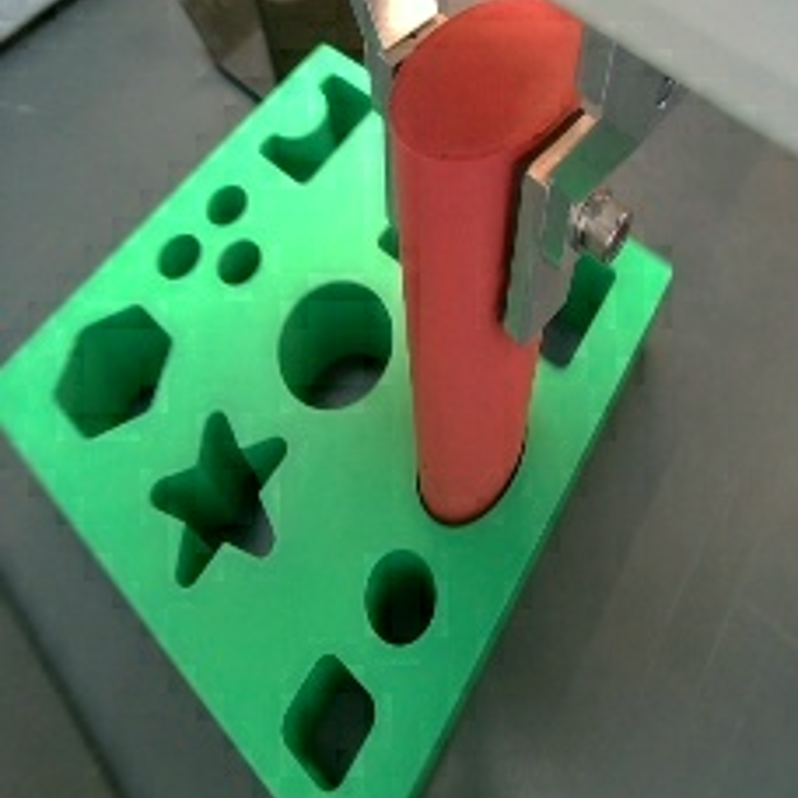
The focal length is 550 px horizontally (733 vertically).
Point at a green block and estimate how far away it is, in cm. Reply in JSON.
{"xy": [278, 540], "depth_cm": 21.4}
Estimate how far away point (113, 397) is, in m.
0.280
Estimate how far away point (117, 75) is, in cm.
40.8
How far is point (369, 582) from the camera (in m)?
0.209
